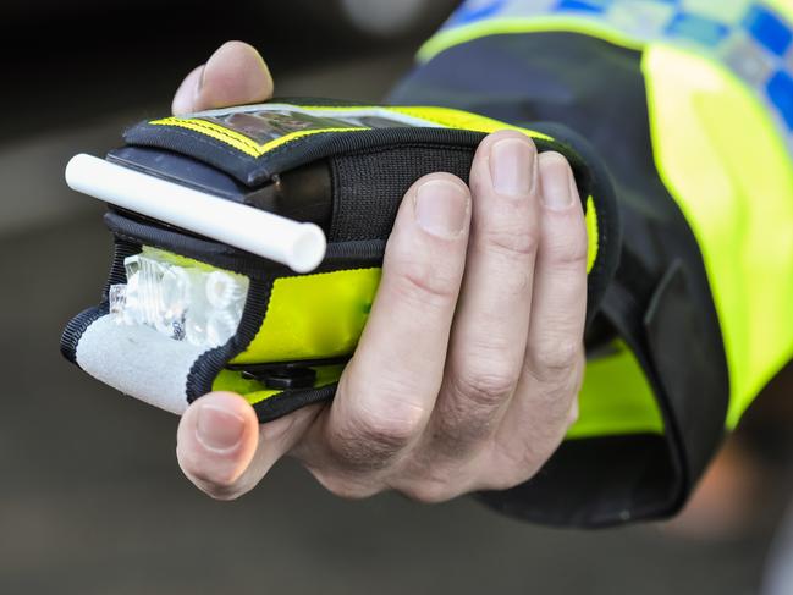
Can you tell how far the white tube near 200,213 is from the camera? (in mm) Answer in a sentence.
The white tube near 200,213 appears at a camera distance of 410 mm.
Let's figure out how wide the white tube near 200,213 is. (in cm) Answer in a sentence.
The white tube near 200,213 measures 0.9 cm across.
